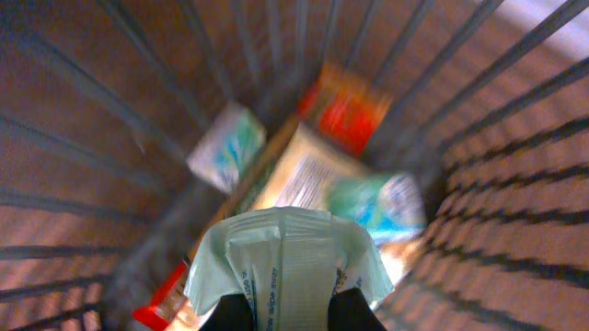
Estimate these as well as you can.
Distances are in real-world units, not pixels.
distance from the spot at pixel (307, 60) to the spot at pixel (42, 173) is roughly 25.8 cm
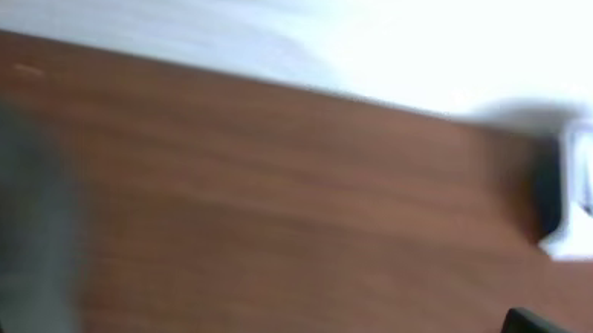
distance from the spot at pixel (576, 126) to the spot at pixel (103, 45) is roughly 49.0 cm
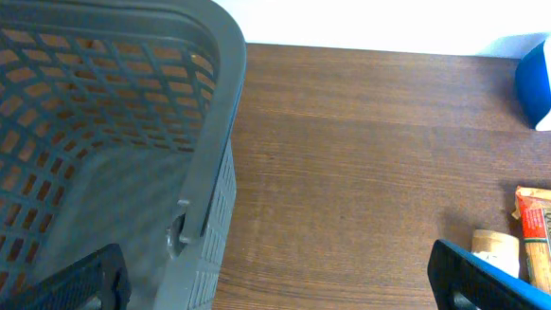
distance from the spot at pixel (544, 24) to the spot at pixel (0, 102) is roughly 73.2 cm
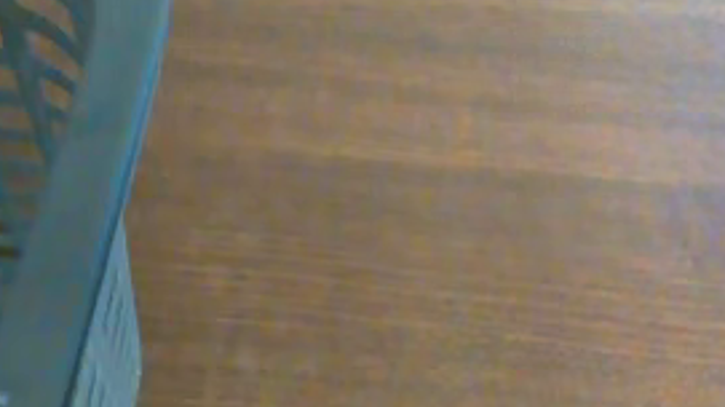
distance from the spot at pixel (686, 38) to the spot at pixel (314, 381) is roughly 31.7 cm
